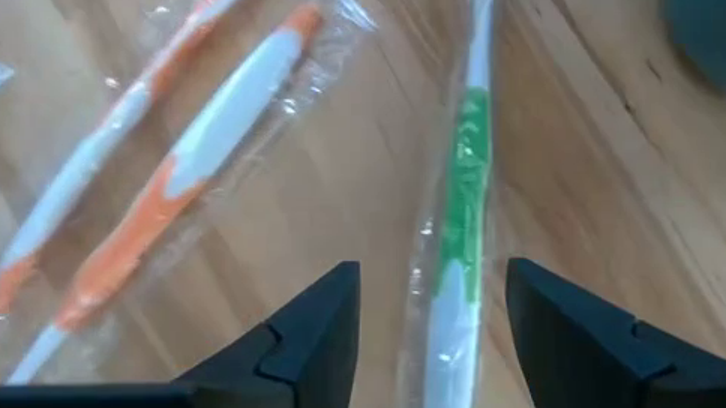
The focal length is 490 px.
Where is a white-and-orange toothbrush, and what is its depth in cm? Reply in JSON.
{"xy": [224, 123], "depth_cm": 14.2}
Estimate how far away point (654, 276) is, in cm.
14.1
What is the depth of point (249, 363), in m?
0.062
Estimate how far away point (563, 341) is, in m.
0.078
